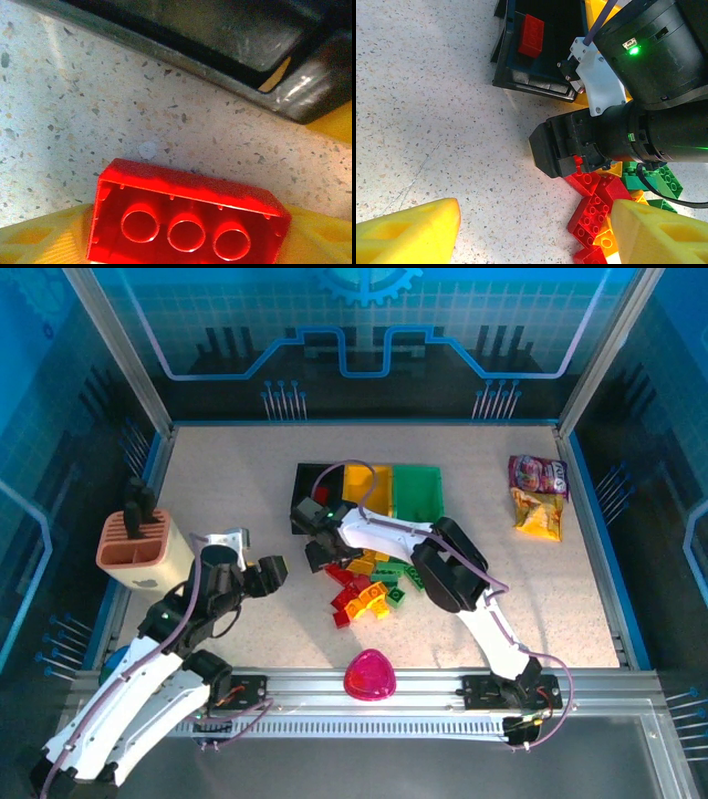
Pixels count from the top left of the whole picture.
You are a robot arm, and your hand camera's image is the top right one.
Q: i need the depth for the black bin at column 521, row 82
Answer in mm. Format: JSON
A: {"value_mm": 277}
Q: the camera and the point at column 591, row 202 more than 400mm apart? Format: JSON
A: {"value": false}
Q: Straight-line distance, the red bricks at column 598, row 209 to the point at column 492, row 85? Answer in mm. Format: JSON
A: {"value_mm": 220}
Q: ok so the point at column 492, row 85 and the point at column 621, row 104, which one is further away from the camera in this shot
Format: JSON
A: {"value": "point at column 492, row 85"}
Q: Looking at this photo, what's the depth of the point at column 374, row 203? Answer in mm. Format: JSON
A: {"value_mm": 199}
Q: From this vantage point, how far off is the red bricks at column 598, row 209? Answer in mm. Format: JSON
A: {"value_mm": 282}
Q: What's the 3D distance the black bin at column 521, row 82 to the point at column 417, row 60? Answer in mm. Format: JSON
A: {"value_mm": 131}
